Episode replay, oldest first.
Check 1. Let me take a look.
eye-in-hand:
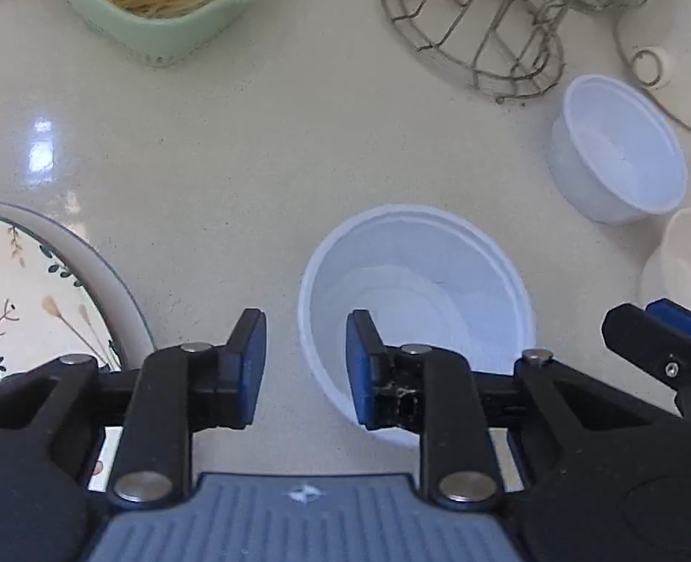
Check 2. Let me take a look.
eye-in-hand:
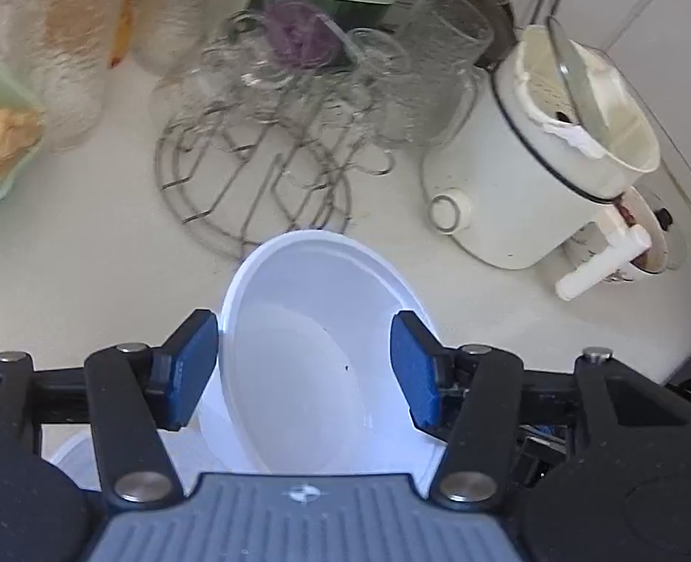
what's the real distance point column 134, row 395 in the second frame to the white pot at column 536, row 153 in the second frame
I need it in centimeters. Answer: Estimated: 40.1 centimetres.
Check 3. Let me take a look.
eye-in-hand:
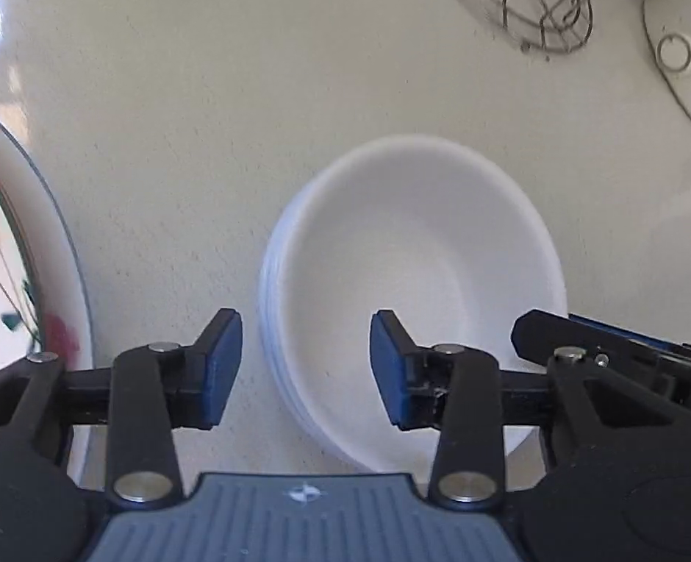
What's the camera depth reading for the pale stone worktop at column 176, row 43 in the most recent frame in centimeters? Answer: It's about 22.1 centimetres away.
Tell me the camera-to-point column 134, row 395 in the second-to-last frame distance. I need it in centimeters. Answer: Depth: 8.5 centimetres.
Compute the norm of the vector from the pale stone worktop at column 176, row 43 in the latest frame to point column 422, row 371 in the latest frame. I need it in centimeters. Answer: About 18.8 centimetres apart.
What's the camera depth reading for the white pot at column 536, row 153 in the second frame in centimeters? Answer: About 41.8 centimetres.
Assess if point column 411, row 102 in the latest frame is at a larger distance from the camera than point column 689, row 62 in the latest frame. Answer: no
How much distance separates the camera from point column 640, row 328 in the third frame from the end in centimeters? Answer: 18.6 centimetres.
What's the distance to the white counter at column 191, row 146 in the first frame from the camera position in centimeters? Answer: Approximately 30.3 centimetres.
